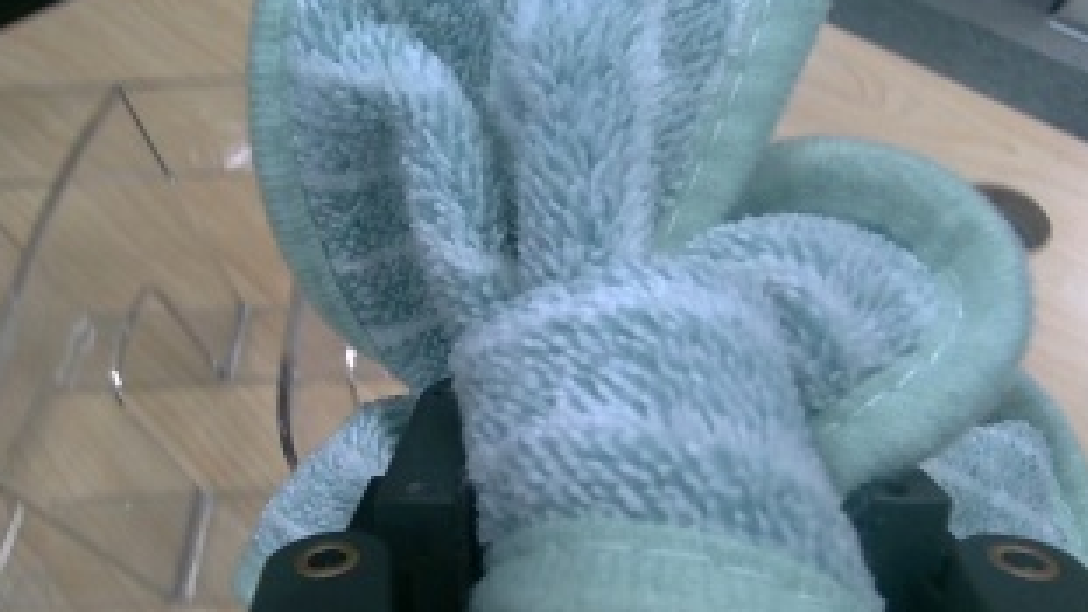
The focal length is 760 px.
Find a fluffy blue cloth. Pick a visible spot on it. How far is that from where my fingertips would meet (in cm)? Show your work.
Where the fingertips would meet: pixel (618, 431), depth ≈ 11.2 cm
Fluffy blue cloth: pixel (715, 309), depth ≈ 7.4 cm
Forward = object depth - fingertip depth = 7.4 - 11.2 = -3.8 cm
Right of the fingertips ≈ 0.6 cm
Down from the fingertips ≈ -1.4 cm
Total distance = sqrt(forward^2 + right^2 + down^2) = sqrt((-3.8)^2 + 0.6^2 + (-1.4)^2) = 4.1 cm
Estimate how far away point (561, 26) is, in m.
0.078
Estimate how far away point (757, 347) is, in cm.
7.4
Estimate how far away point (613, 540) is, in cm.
6.5
